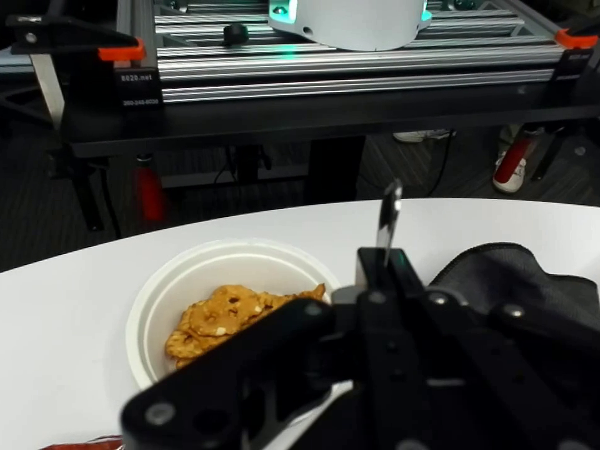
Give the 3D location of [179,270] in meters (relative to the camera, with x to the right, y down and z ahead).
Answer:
(-0.090, 0.034, 0.342)

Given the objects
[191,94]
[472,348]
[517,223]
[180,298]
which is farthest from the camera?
[517,223]

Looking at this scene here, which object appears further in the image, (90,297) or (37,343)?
(90,297)

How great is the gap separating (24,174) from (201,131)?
4.799 feet

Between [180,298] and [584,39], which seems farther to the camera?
[584,39]

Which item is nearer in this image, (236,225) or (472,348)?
(472,348)

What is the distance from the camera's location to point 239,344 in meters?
0.105

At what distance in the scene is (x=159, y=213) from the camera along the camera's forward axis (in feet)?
1.830

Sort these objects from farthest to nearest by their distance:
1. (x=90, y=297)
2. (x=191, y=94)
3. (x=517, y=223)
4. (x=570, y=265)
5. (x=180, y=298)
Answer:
(x=517, y=223), (x=570, y=265), (x=191, y=94), (x=90, y=297), (x=180, y=298)

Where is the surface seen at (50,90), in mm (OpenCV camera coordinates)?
(-234, -126, 429)

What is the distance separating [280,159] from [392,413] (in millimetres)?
1699

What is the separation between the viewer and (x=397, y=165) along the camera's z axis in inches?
71.66

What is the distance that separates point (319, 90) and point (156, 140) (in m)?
0.169

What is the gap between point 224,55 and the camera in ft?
1.423

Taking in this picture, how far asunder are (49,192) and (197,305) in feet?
4.611

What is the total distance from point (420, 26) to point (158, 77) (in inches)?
11.53

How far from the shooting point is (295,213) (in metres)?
0.479

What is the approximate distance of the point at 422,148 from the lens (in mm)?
1915

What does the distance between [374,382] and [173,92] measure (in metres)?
0.396

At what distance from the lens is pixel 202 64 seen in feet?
1.380

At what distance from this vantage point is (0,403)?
1.036 ft

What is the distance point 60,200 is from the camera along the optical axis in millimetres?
1509

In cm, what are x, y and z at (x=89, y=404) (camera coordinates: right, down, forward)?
(-14.8, 12.6, 32.1)
